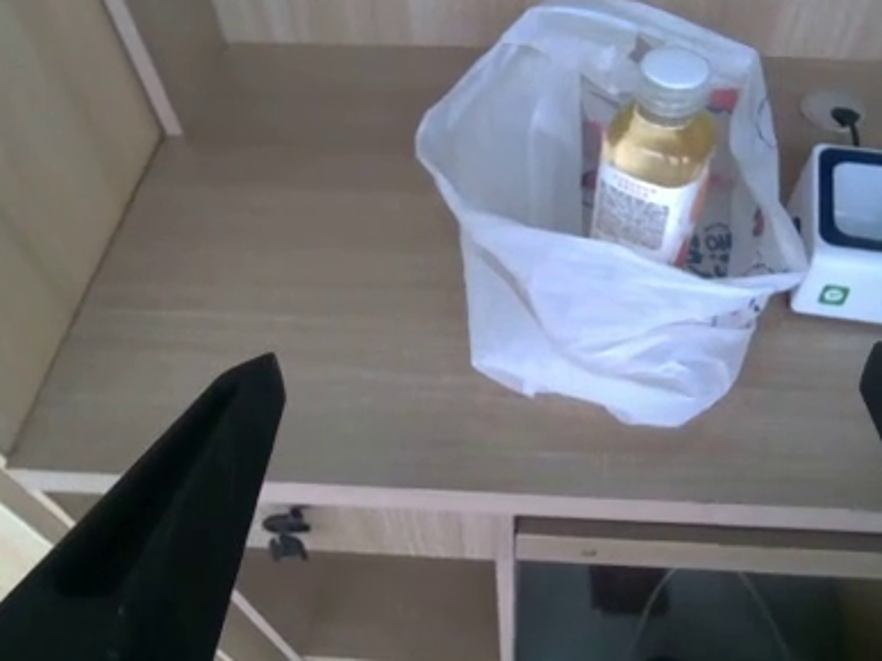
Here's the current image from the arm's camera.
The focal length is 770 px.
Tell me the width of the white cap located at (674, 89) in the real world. 33 mm.
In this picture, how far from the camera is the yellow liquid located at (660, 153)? 410 mm.
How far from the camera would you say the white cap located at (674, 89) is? 386 mm.
